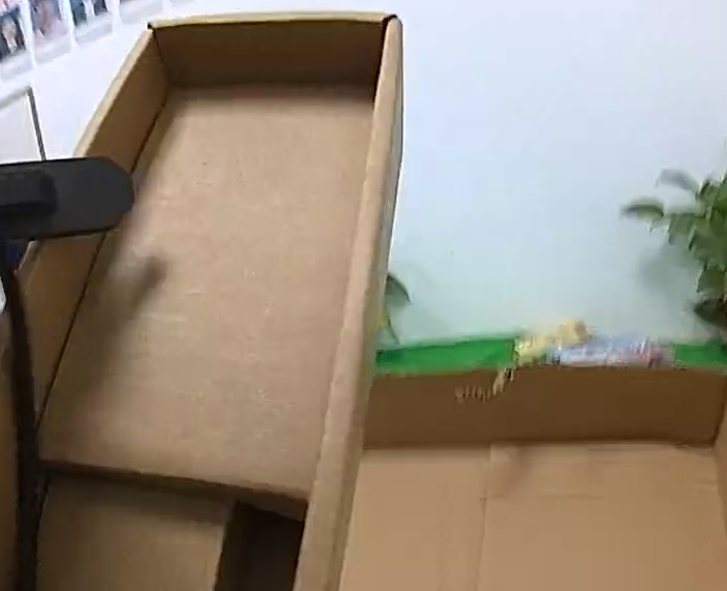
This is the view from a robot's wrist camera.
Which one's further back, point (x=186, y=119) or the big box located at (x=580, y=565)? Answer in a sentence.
It would be the big box located at (x=580, y=565).
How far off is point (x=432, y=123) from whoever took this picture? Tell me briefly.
1272 millimetres.
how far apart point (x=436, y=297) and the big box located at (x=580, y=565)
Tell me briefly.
Approximately 1007 millimetres.
